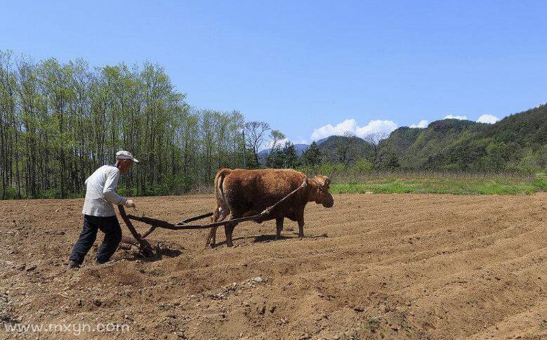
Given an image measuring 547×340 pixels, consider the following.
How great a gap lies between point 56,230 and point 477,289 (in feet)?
30.5

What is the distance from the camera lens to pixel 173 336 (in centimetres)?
359

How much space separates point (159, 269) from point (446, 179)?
146ft

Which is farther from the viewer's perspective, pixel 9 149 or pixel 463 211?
pixel 9 149

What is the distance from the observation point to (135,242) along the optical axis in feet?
22.3

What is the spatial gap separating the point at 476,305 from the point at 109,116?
107 ft

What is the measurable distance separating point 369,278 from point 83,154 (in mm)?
30984

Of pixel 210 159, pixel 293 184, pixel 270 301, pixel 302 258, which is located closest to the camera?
pixel 270 301

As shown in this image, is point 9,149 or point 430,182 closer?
point 9,149

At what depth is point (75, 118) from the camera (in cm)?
3044

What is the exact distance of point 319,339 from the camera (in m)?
3.62

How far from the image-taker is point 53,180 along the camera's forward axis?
31812 millimetres

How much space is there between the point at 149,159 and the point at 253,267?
3267 centimetres

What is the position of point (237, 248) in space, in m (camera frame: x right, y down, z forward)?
(-0.69, 1.50, 7.09)

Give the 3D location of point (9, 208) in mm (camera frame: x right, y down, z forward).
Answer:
(-10003, 1450, 14008)

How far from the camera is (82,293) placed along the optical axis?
4.55 metres

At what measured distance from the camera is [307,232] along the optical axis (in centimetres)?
993

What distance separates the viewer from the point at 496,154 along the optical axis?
255 ft

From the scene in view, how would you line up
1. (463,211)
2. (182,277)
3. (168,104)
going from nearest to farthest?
(182,277), (463,211), (168,104)

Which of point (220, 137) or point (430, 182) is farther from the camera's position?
point (220, 137)

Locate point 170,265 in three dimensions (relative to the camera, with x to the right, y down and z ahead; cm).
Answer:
(-164, 151, 588)

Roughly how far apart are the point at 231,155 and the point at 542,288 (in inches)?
1911

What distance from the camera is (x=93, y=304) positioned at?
422cm
